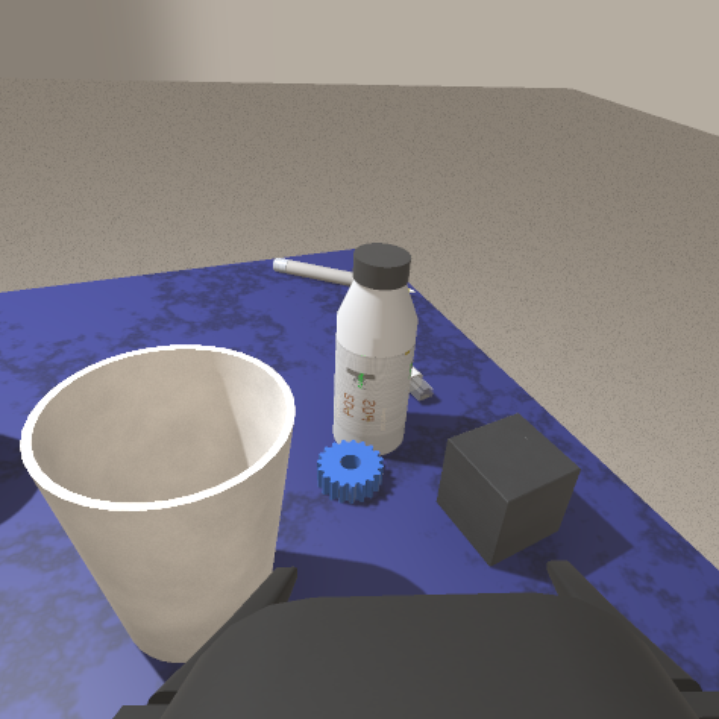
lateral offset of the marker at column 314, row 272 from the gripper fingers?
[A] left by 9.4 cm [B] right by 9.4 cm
A
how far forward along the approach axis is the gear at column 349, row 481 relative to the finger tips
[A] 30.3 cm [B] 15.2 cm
B
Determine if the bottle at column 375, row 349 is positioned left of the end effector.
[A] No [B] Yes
B
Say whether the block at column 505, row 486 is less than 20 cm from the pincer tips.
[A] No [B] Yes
B
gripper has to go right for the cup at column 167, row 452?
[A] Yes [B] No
B
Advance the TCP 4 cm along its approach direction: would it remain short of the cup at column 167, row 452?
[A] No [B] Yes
B
